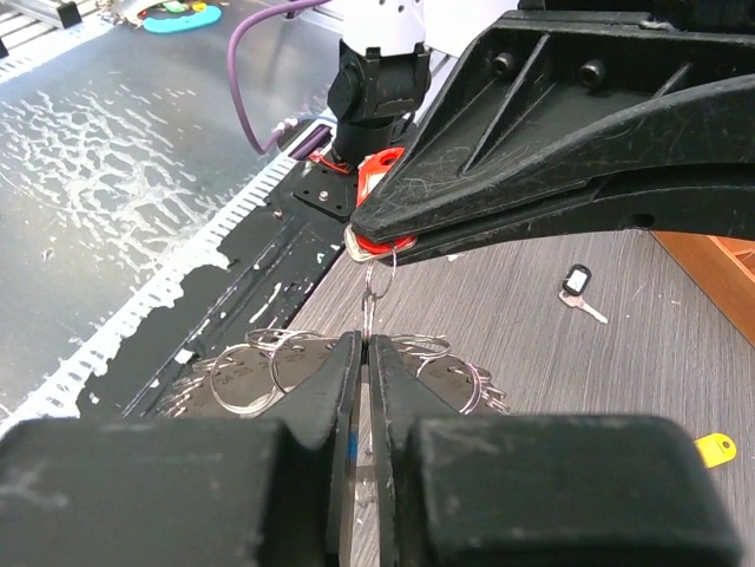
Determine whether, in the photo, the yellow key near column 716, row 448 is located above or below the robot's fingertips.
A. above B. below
B.
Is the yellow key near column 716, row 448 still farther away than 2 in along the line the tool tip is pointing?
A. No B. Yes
B.
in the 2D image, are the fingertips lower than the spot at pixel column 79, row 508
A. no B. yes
A.
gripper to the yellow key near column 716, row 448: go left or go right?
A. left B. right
B.
